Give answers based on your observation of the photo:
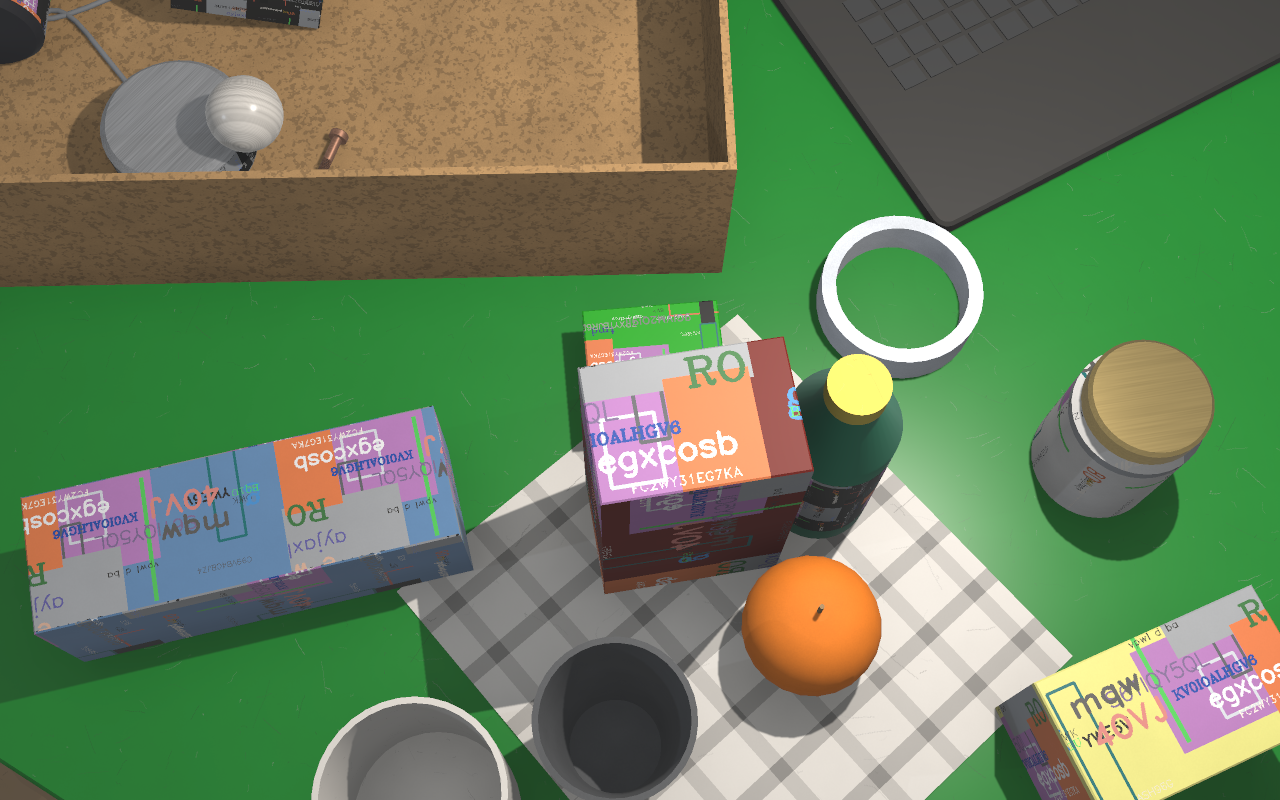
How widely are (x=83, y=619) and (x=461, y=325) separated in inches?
10.34

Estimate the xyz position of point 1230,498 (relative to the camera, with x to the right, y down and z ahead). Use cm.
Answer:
(33.0, 5.5, 80.3)

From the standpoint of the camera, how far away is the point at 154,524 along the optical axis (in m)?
0.715

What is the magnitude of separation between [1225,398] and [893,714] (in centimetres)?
27.1

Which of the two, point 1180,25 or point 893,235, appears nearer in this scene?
point 893,235

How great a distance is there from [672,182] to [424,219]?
138 millimetres

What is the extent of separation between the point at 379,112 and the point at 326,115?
3.2 centimetres

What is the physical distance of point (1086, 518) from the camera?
0.798 m

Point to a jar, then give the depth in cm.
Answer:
[1122, 428], 70.7 cm

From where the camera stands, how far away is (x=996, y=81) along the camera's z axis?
885 millimetres

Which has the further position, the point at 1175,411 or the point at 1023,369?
the point at 1023,369

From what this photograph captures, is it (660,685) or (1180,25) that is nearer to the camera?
(660,685)

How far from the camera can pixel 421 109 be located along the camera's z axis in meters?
0.883

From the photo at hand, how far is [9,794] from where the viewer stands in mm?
1441

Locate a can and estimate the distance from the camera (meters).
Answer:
(166, 122), 0.834 meters

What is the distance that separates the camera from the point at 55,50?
0.895 meters

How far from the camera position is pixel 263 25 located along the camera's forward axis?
35.58 inches

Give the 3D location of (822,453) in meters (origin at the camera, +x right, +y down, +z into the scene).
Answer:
(0.087, 0.025, 0.682)

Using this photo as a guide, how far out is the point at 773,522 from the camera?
69.8cm
